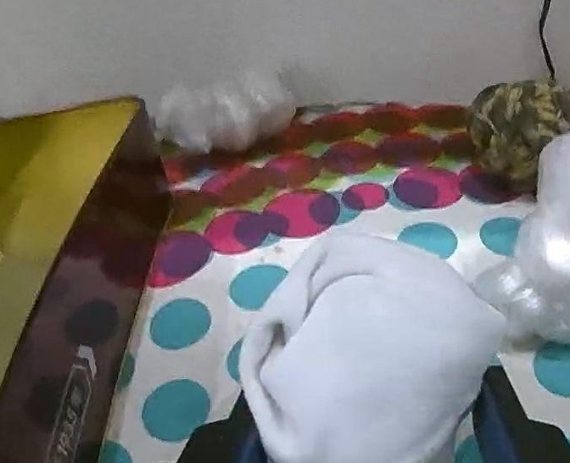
Prompt: Which is farther out, the surface at (x=472, y=207) or the surface at (x=187, y=55)?
A) the surface at (x=472, y=207) B) the surface at (x=187, y=55)
Response: B

Prompt: Of the two, the surface at (x=189, y=414) and the surface at (x=369, y=175), which one is farther back?
A) the surface at (x=189, y=414) B) the surface at (x=369, y=175)
Response: B

Prompt: what is distance of the surface at (x=151, y=80) to the camera
A) 32.7cm B) 59.6cm C) 108.9cm
Response: A

Prompt: Estimate how far the surface at (x=472, y=207) lies from the surface at (x=369, y=175) in the physical scene.
A) 28.3cm B) 9.4cm C) 5.4cm D) 16.3cm
Response: C

Prompt: How far from the camera would you say the surface at (x=196, y=396) is?
A) 25.9cm B) 17.0cm C) 39.2cm D) 11.2cm
Response: B

